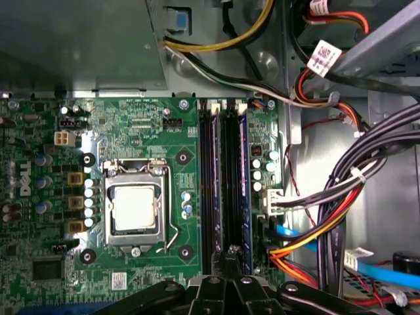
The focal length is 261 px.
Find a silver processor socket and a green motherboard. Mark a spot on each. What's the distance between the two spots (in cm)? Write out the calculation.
Silver processor socket: pixel (135, 208), depth: about 19.8 cm
Green motherboard: pixel (131, 131), depth: about 20.7 cm
Offset in the image plane: about 6.0 cm
Depth offset = 20.7 - 19.8 = 0.9 cm
Distance = sqrt(offset in the image plane^2 + depth offset^2) = sqrt(6.0^2 + 0.9^2) = 6.1 cm
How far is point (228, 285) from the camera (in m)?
0.114
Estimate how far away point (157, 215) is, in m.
0.200
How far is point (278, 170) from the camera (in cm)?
21.5
